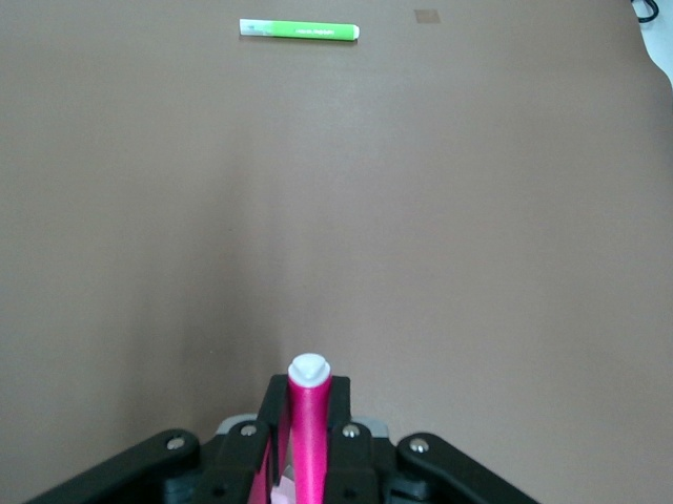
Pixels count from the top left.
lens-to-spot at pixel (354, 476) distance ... 3.6 in
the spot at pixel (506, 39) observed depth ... 19.1 in
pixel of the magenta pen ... (309, 426)
